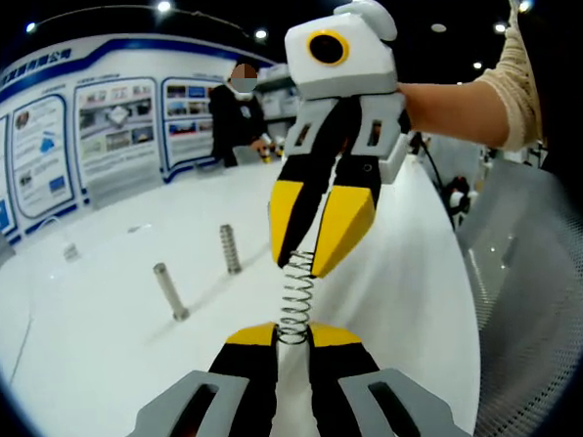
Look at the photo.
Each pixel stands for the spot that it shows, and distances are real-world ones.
Give me the direct distance from pixel (x=426, y=220) to pixel (x=185, y=135). Reply in plain English.
Around 242 cm.
How far into the scene is pixel (x=259, y=208), counting from the camera? Reply in plain English.
It's roughly 45 cm from the lens.
Camera-to-pixel (x=426, y=220) range? Reply in plain English.
About 34 cm.
Camera-to-pixel (x=199, y=230) range? Reply in plain English.
Roughly 35 cm.
How much is the distance from pixel (x=274, y=106) to pixel (x=333, y=296)? Reply in plain English.
They're about 281 cm apart.
What is the direct line distance between pixel (x=199, y=230) and pixel (x=138, y=342)? Reply in plain English.
25 cm or so.
